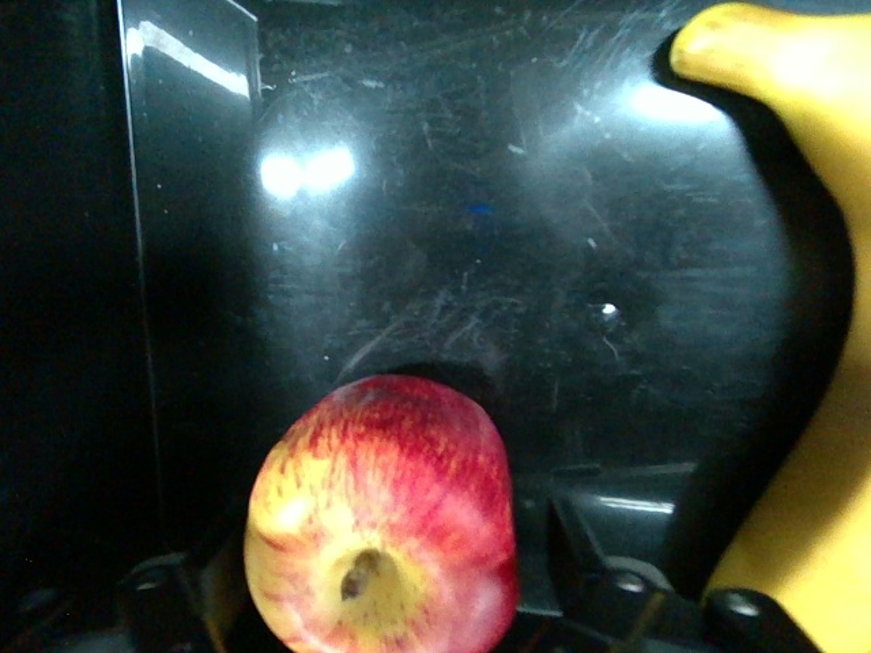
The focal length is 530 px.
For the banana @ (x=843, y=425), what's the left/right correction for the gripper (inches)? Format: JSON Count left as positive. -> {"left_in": -5}
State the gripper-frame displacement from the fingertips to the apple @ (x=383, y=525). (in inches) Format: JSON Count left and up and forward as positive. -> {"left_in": 0, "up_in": 1, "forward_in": -2}
